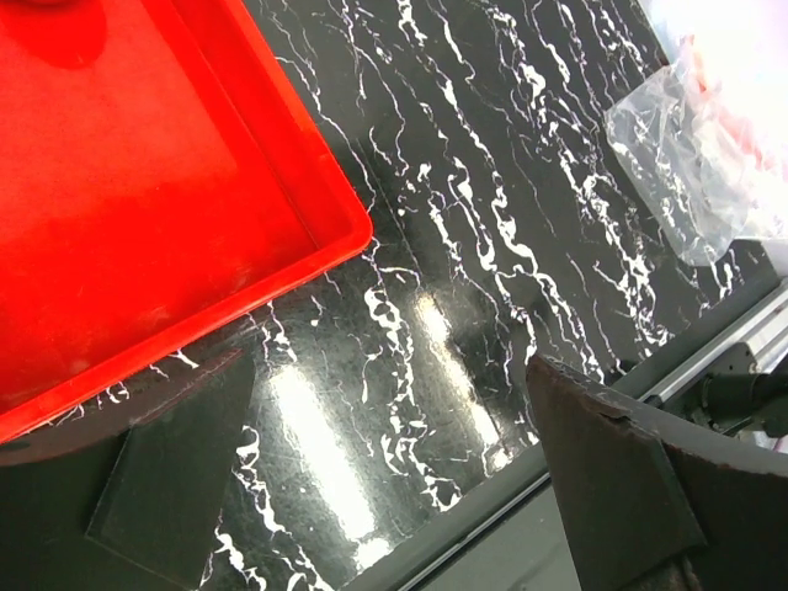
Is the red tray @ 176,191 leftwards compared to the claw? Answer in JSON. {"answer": true}
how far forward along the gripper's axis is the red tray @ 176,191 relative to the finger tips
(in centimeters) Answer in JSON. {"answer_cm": 23}
